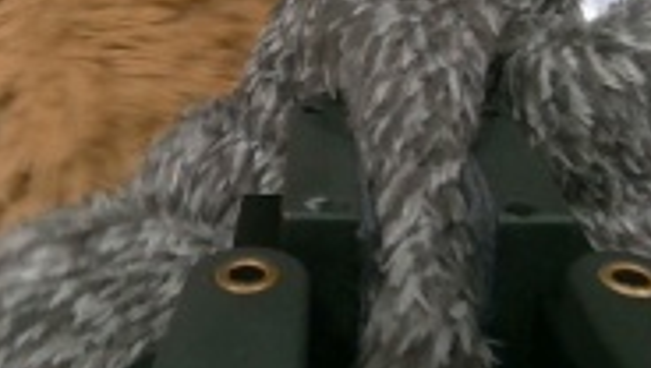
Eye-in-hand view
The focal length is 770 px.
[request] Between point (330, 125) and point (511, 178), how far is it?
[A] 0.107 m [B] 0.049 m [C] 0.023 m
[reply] [C]
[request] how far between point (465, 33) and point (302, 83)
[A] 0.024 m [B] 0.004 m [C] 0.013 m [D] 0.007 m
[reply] [A]
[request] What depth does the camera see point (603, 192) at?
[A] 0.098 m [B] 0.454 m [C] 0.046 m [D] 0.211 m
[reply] [A]
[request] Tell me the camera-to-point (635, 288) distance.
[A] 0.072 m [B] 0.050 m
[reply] [A]
